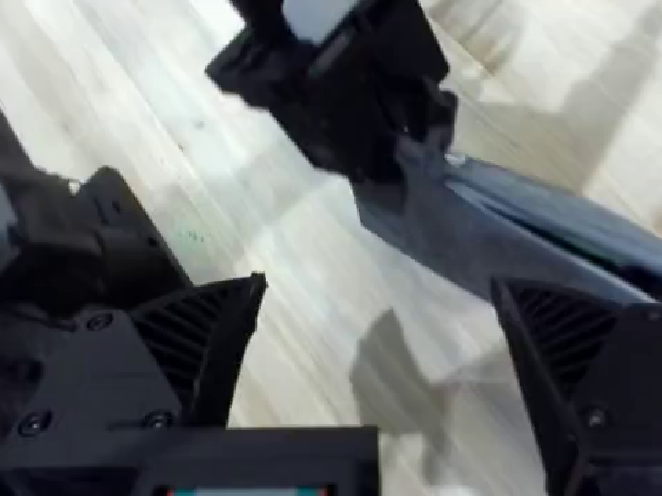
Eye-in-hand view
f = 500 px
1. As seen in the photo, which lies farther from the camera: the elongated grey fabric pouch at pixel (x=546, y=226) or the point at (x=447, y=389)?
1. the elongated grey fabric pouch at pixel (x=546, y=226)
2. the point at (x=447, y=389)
2.
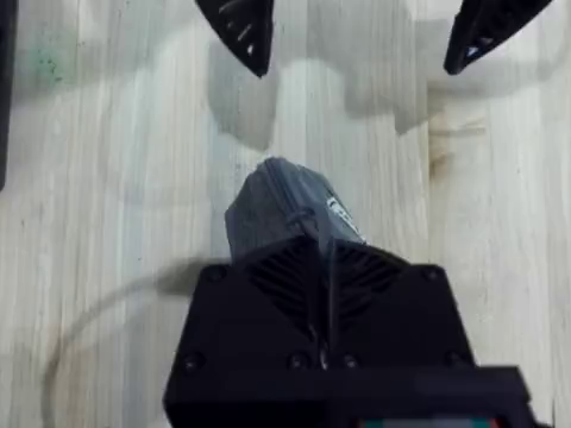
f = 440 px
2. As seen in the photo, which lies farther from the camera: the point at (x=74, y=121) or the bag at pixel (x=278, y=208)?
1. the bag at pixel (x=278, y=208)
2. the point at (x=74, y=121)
2.
